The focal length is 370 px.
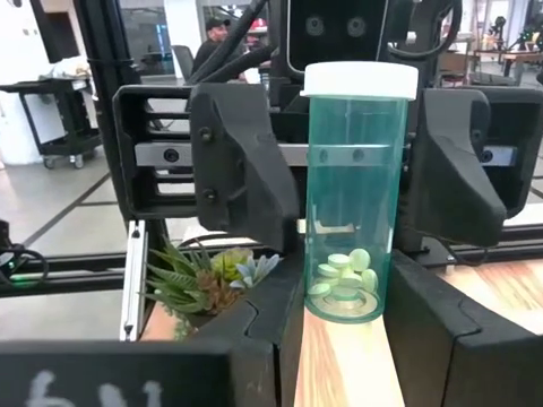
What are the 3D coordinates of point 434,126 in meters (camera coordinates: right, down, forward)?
(0.060, -0.029, 0.130)

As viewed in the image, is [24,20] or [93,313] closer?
[93,313]

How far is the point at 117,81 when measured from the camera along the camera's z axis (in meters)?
0.42

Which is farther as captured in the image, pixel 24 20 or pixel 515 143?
pixel 24 20

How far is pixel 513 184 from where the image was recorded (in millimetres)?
163

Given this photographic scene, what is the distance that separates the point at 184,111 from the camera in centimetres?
16.5

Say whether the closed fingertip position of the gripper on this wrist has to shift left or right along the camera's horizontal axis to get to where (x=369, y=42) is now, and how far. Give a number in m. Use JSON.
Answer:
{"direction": "right", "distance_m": 0.024}

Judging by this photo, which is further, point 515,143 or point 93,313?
point 93,313

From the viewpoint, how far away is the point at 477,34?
14.876ft

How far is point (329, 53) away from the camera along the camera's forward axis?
16.9 centimetres

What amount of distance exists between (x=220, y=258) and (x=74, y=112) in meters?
3.89

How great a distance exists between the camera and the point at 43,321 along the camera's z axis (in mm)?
1764

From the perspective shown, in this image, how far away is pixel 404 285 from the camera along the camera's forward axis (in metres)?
0.08

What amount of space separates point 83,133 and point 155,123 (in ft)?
13.63

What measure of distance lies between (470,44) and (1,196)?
5.25 meters

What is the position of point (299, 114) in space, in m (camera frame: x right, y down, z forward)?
(0.013, -0.039, 0.160)

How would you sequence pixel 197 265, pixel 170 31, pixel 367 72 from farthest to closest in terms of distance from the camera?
pixel 170 31 > pixel 197 265 > pixel 367 72

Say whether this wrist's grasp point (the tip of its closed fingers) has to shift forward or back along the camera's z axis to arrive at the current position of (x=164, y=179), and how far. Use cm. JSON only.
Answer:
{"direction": "forward", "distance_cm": 6.5}

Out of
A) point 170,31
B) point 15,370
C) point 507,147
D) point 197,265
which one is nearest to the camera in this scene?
point 15,370

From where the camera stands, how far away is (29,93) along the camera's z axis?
353.4cm

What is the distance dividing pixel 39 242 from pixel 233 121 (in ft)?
9.15

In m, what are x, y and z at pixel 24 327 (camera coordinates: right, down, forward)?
(-1.103, 0.557, 1.734)

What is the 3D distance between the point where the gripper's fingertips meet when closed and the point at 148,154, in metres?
0.10

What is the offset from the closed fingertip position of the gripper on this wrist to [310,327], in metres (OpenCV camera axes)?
(0.027, 0.130, 0.330)

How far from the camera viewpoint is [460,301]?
2.72 inches

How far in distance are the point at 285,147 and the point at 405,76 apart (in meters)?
0.08

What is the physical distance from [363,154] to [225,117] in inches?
2.53
